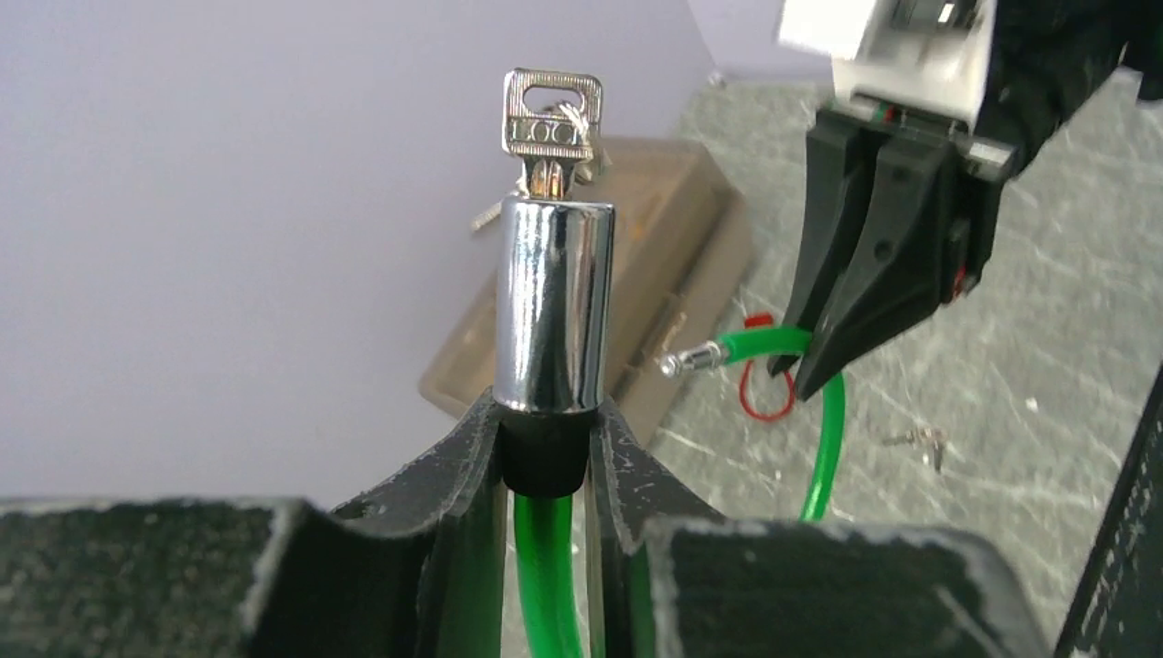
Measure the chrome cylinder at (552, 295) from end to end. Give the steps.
Actual size ≈ 3.9 cm
Edge pixels: (545, 412), (559, 202)
Size in the image = sqrt((559 - 545)^2 + (412 - 202)^2) = 210 px
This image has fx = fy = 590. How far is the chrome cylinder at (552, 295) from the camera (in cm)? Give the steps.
Distance from the camera = focal length * actual size / size in the image = 590 * 3.9 / 210 = 11.0 cm
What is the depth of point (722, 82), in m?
1.044
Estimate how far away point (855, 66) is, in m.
0.237
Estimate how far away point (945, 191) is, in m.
0.227
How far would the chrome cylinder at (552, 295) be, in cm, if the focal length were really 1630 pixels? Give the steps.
Distance from the camera = focal length * actual size / size in the image = 1630 * 3.9 / 210 = 30.3 cm
